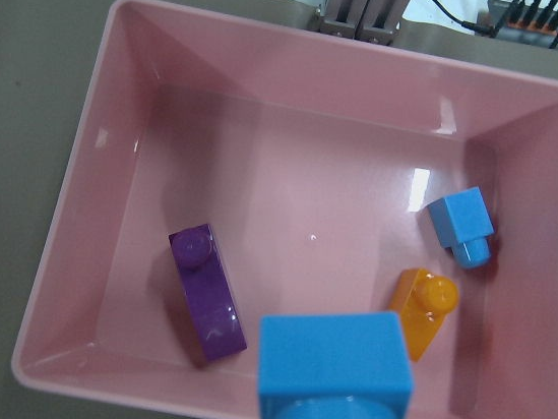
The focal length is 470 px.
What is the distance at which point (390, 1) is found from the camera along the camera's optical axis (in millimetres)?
369

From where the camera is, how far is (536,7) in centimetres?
51.5

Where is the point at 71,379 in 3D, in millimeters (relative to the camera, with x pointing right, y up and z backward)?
(-121, -99, -277)

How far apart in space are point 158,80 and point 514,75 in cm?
27.7

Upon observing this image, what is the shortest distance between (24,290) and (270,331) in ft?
1.09

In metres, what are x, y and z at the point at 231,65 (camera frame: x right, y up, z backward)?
(-0.037, 0.110, -0.363)

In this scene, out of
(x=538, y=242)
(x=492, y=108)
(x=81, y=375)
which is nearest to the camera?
(x=81, y=375)

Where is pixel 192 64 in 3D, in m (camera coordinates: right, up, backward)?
(-0.068, 0.114, -0.374)

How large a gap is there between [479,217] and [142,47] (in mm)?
288

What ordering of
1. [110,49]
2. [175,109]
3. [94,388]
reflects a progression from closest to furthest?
[94,388]
[110,49]
[175,109]

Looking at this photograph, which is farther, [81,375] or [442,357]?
[442,357]

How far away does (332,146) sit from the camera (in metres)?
0.41

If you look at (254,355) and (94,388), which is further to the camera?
(254,355)

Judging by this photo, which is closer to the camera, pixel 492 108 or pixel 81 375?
pixel 81 375

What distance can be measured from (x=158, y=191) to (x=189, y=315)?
0.340 ft

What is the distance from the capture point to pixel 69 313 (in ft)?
1.04

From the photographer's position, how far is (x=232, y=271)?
0.38m

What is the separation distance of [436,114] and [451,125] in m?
0.02

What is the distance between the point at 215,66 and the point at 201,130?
5.8cm

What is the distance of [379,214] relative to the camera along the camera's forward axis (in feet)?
1.30

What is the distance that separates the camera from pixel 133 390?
28.0cm

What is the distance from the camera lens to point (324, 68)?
0.34 meters

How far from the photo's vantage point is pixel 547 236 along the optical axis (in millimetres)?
325
